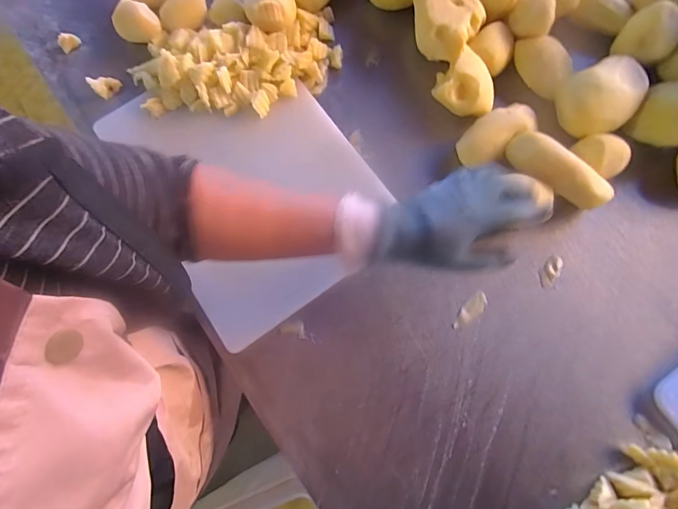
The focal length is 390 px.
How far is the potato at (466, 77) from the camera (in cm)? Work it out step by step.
Endpoints: (448, 68), (491, 110)
True size ≈ 7.3 cm
Apparent size = sqrt((491 - 448)^2 + (110 - 68)^2) = 60 px
Distance = focal length * true size / apparent size = 390 * 7.3 / 60 = 47.5 cm
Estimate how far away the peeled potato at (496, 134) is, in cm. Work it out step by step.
Endpoints: (459, 161), (531, 108)
True size ≈ 10.6 cm
Apparent size = sqrt((531 - 459)^2 + (161 - 108)^2) = 89 px
Distance = focal length * true size / apparent size = 390 * 10.6 / 89 = 46.4 cm
